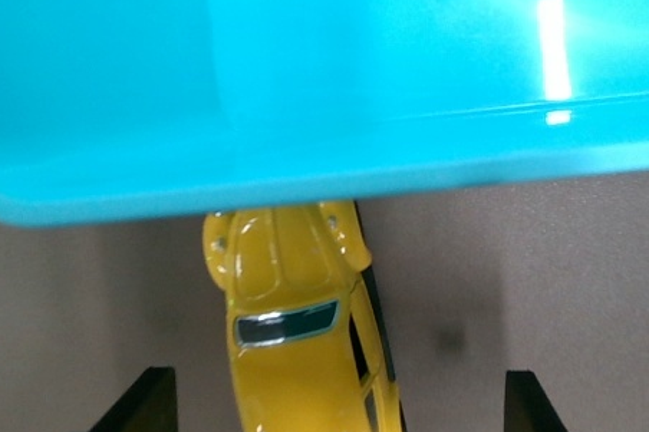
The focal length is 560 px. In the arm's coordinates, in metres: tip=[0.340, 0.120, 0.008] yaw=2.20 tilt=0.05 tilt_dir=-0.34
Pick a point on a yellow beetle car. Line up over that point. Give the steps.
Yellow beetle car: pixel (310, 373)
Where the gripper would land: (342, 381)
Offset right in the image ≈ -0.006 m
Offset up in the image ≈ 0.013 m
Image right, in the arm's axes = (cos(yaw), sin(yaw)) = (cos(2.20), sin(2.20)) = (-0.589, 0.808)
Image up, in the arm's axes = (-sin(yaw), cos(yaw)) = (-0.808, -0.589)
Move = offset right * image right + offset up * image up = -0.006 * (-0.589, 0.808) + 0.013 * (-0.808, -0.589) = (-0.007, -0.013) m
Target = tip + move = (0.340, 0.120) + (-0.007, -0.013) = (0.333, 0.107) m
Length of the move = sqrt((-0.007)^2 + (-0.013)^2) = 0.015 m
Lined up to begin with (within 0.02 m)? 0.015 < 0.02, so yes
